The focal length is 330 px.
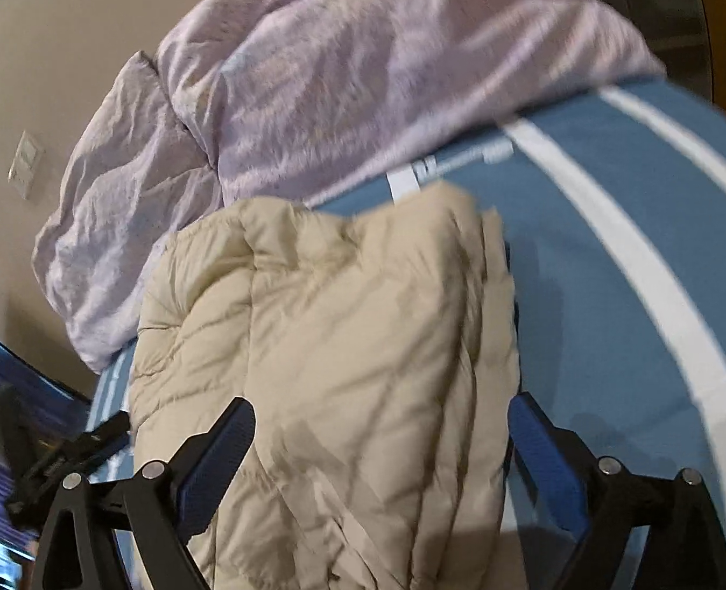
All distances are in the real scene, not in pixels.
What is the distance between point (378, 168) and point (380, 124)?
4.8 centimetres

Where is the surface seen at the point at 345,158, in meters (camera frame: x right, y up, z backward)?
(-0.020, 0.149, -0.342)

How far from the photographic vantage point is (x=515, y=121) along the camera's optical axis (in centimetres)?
28.0

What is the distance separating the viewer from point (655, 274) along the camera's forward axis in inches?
4.97

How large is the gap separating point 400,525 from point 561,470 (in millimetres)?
64

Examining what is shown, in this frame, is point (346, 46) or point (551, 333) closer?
point (551, 333)

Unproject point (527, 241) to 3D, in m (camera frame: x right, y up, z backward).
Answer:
(0.103, 0.034, -0.190)

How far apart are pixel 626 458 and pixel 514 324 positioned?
0.279 feet

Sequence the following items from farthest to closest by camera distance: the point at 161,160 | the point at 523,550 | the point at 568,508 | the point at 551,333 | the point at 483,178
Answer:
the point at 161,160, the point at 483,178, the point at 551,333, the point at 523,550, the point at 568,508

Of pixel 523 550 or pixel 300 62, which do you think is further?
pixel 300 62

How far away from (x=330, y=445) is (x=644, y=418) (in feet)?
0.446

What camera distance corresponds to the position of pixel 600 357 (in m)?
0.125

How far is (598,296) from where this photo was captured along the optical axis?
0.466ft

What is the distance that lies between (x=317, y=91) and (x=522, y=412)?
0.330 metres

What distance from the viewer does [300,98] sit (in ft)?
0.978

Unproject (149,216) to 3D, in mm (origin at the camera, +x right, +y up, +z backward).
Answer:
(-322, 120, -417)

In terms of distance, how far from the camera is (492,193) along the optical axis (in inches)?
9.24

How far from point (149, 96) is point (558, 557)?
61.7 centimetres

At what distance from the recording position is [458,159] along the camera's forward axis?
0.944 ft

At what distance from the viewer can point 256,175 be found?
0.375 metres

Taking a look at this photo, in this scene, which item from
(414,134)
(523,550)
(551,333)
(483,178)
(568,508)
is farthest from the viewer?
(414,134)

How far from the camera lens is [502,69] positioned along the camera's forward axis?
0.247 m

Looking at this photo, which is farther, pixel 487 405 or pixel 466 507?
pixel 487 405
